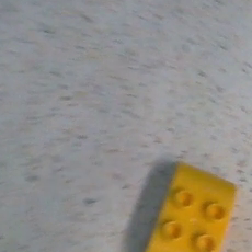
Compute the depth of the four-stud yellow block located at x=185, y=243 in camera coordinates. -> Roughly 7.6 in from the viewpoint.
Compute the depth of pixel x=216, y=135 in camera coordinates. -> Roughly 9.3 in from the viewpoint.
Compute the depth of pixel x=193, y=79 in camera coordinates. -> Roughly 9.8 in from the viewpoint.
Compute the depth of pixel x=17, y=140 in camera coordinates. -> Roughly 8.8 in from the viewpoint.
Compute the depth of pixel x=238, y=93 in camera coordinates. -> Roughly 9.8 in from the viewpoint.
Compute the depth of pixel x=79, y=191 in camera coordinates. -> Roughly 8.5 in from the viewpoint.
